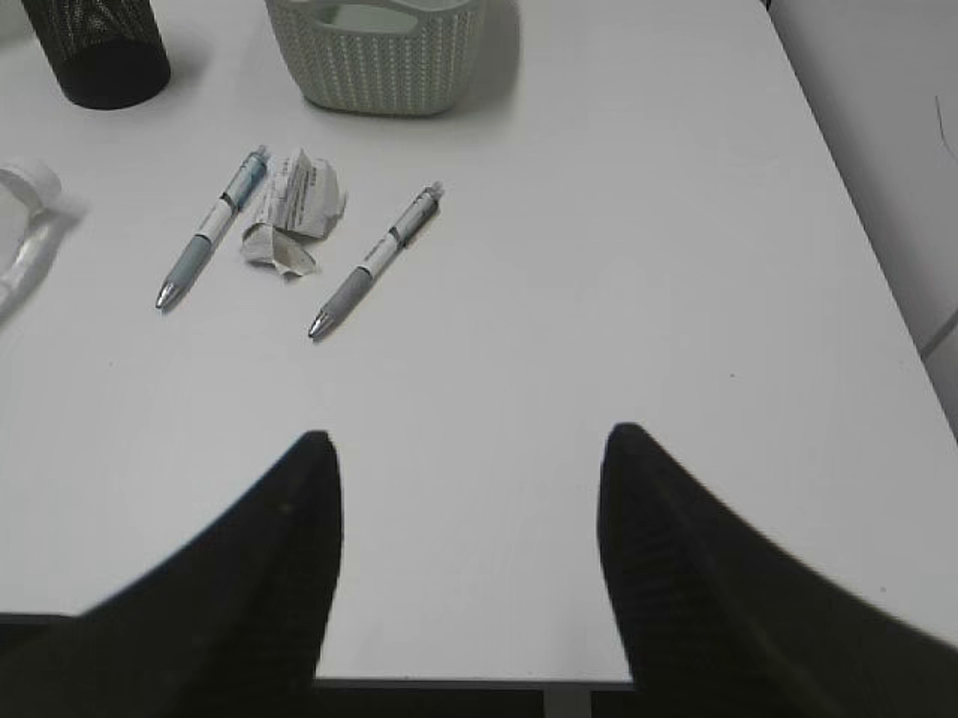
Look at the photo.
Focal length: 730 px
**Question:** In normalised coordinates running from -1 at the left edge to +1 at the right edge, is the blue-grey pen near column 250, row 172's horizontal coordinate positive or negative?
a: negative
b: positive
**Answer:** a

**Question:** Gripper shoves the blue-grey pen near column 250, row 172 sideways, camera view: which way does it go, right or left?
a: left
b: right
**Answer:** a

